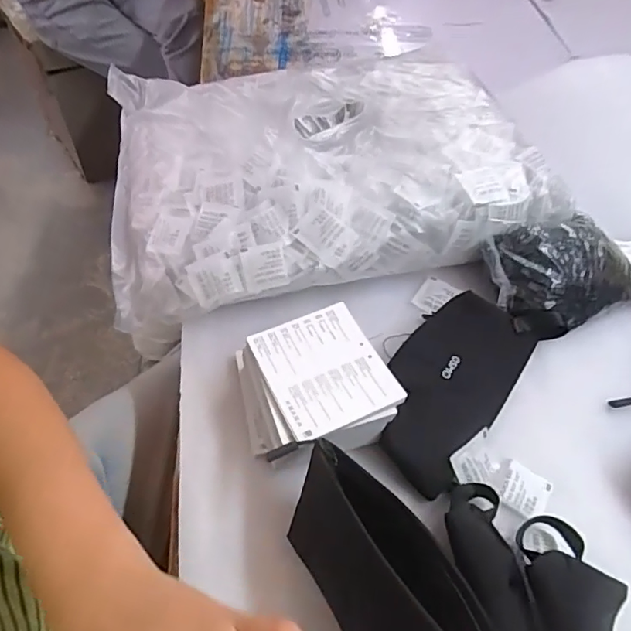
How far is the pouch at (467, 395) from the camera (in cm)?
44.4
